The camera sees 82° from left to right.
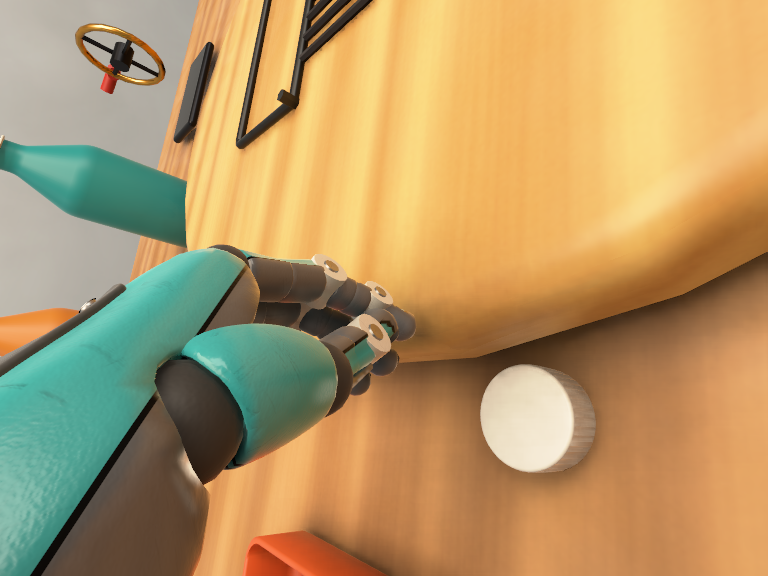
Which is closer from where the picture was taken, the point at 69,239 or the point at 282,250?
the point at 282,250

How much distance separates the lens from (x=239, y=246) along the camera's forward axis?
0.257 m

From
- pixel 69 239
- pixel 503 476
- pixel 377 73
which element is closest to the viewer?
pixel 503 476

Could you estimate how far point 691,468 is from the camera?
4.44 inches

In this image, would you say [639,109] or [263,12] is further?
[263,12]

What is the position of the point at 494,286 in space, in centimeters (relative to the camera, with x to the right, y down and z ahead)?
(3.0, 0.0, 11.9)

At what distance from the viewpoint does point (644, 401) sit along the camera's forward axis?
0.124 m

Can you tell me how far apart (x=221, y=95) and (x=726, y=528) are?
0.402m

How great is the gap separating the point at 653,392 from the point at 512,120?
3.39 inches

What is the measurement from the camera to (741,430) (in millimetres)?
107

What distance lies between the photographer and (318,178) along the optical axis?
0.669 feet

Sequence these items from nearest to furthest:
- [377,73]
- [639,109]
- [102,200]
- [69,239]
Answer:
[639,109]
[377,73]
[102,200]
[69,239]

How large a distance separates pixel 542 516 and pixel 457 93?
0.138 metres

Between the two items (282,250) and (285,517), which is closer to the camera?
(282,250)

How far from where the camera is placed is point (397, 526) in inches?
7.06

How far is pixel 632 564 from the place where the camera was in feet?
0.385

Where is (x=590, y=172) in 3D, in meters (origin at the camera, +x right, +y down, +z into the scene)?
(0.049, -0.027, 0.104)

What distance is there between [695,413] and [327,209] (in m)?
0.147

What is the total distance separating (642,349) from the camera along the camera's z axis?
0.419ft

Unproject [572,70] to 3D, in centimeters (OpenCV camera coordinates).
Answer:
(4.9, -5.6, 11.4)

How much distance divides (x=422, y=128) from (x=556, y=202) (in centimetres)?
6.5

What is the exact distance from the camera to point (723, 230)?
91mm

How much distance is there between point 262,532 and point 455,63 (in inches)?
10.07
